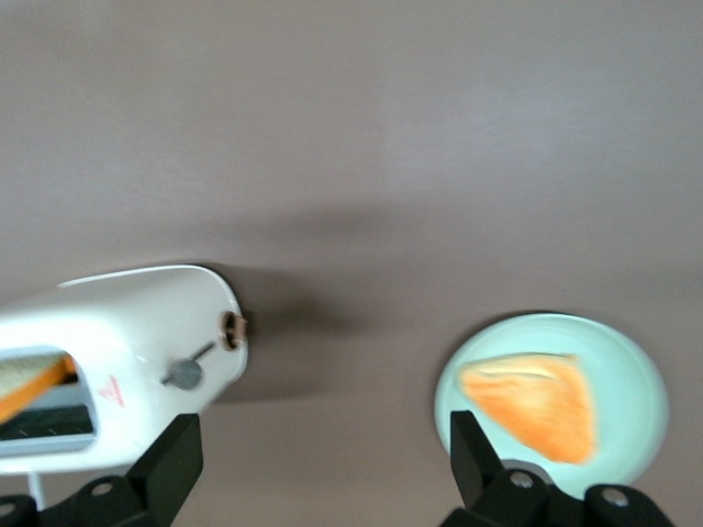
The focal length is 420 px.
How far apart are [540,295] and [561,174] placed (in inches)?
4.46

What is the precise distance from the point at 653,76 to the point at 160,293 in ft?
1.482

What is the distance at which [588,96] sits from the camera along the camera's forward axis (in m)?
0.360

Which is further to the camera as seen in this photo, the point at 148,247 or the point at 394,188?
the point at 148,247

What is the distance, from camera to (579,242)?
0.384 meters

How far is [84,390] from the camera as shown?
31.2cm

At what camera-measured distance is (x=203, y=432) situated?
0.491 m

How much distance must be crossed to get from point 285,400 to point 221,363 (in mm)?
104

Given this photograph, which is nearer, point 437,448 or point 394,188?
point 394,188

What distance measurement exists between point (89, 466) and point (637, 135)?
1.717ft

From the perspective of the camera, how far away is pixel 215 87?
408mm

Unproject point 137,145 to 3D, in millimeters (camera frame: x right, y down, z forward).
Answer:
(-225, -122, 432)

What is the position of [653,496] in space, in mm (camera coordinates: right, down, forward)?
(298, 234, 421)

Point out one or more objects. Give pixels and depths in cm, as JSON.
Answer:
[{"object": "toaster", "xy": [121, 329], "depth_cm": 30.1}]

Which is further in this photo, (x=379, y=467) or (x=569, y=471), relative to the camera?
(x=379, y=467)

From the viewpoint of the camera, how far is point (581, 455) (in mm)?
396

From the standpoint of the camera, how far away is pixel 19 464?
1.088 feet

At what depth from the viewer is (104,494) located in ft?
0.303
